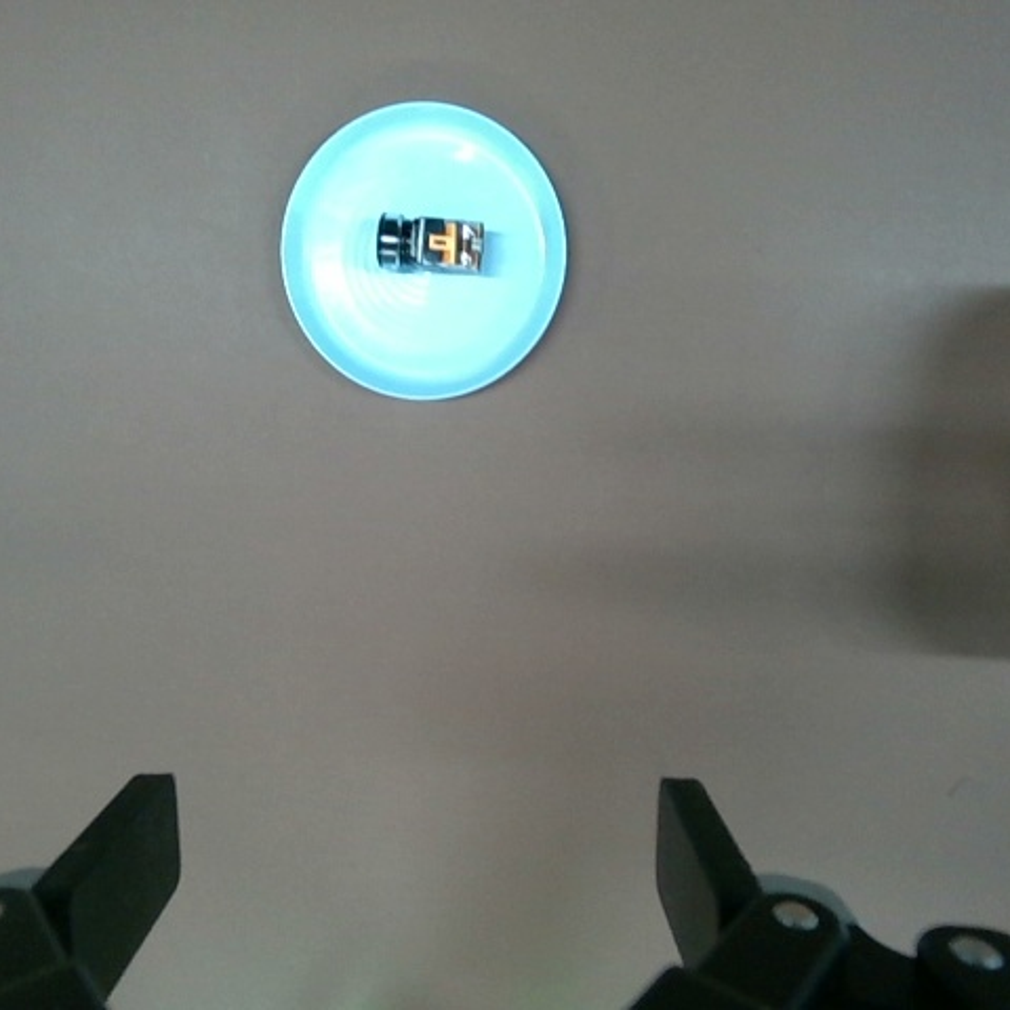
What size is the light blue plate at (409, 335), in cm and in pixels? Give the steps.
Real size ~ 18.4 cm
Edges: (423, 104), (423, 398)
Size in the image = 398 - 104 = 294 px
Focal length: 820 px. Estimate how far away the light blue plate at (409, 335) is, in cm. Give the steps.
Distance = focal length * real size / size in the image = 820 * 18.4 / 294 = 51.3 cm
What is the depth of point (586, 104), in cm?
51.7
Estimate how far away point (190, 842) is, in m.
0.641
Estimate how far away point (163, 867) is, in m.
0.145
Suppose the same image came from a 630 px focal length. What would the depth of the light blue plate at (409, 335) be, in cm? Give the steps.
Distance = focal length * real size / size in the image = 630 * 18.4 / 294 = 39.4 cm
